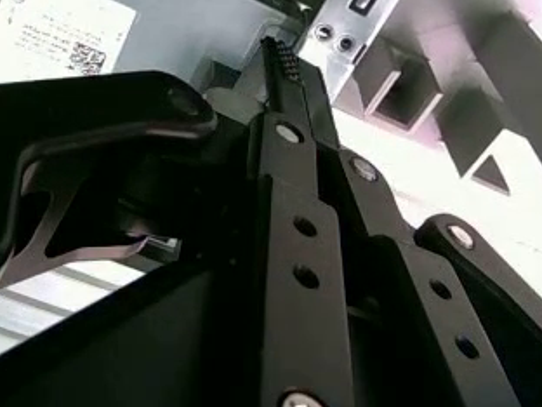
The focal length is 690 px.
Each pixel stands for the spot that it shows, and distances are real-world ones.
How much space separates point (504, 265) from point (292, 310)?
54 mm

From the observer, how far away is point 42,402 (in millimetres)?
65

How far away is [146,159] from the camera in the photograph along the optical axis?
0.363 feet

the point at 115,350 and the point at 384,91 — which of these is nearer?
the point at 115,350

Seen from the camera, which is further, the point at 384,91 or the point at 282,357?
the point at 384,91

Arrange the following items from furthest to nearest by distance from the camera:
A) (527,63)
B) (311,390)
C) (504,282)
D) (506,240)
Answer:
(506,240) > (527,63) > (504,282) > (311,390)

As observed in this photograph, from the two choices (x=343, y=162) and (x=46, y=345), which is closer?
(x=46, y=345)

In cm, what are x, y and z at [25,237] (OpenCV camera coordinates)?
(-3.5, 0.5, 9.7)

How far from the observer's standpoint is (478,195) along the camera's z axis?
1.468 ft

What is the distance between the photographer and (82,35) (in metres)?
0.200

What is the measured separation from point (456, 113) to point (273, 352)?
1.149ft

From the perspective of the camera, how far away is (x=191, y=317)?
0.084 metres

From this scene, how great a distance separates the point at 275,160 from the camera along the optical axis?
113 mm

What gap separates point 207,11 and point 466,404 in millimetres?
147

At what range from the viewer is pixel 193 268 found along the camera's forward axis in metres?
0.093

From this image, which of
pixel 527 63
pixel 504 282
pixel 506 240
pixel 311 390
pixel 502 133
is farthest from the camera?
pixel 506 240

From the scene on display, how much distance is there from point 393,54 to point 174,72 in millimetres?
179

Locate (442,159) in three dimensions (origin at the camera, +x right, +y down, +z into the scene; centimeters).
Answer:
(10.4, -2.8, 42.8)

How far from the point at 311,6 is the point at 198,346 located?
154 millimetres

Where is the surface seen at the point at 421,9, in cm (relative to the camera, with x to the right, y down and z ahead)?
(7.9, -10.3, 36.1)

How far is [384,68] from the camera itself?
347 mm

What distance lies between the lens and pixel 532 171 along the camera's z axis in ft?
1.411
